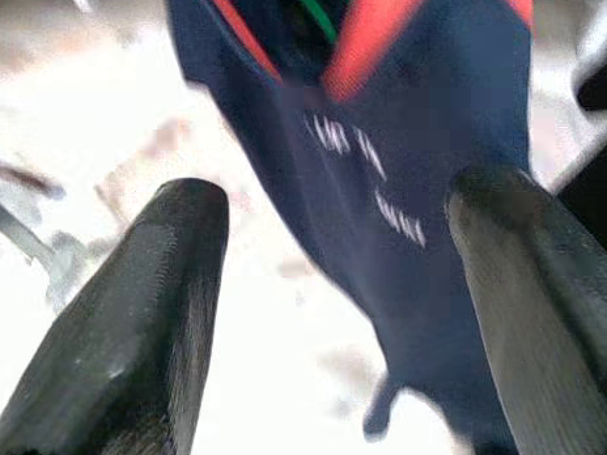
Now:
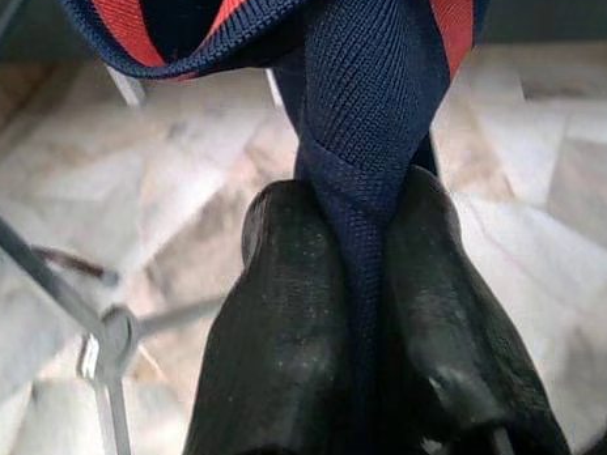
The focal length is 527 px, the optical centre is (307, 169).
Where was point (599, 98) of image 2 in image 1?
[557, 46]
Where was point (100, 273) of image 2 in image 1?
[47, 187]
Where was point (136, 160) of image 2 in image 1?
[85, 69]
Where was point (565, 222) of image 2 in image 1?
hidden
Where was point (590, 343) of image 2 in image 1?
hidden
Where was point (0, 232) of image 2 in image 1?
out of view
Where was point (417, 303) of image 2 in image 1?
on the gripper
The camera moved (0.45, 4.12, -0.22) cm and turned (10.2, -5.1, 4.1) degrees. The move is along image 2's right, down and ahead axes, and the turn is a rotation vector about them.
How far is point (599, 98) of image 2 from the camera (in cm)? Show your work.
In image 1: (557, 46)
Lens distortion: small
Without the rotation = (557, 46) rotated by (-10.2, 5.1, -4.1) degrees = (602, 119)
Shift in y = 119 − 98 = 21 px
Pixels from centre = 119 − 169 = -50 px
Depth = (focal length × move down − pixels from centre × move ahead) / shift = (527 × 4.12 − (-50) × (-0.22)) / 21 = (2171.24 − 11) / 21 = 2160.24 / 21 = 102.9 cm
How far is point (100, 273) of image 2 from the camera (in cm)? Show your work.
In image 1: (47, 187)
Lens distortion: small
Without the rotation = (47, 187) rotated by (-10.2, 5.1, -4.1) degrees = (103, 297)
Shift in y = 297 − 273 = 24 px
Pixels from centre = 297 − 169 = 128 px
Depth = (focal length × move down − pixels from centre × move ahead) / shift = (527 × 4.12 − 128 × (-0.22)) / 24 = (2171.24 − (-28.16)) / 24 = 2199.4 / 24 = 91.6 cm
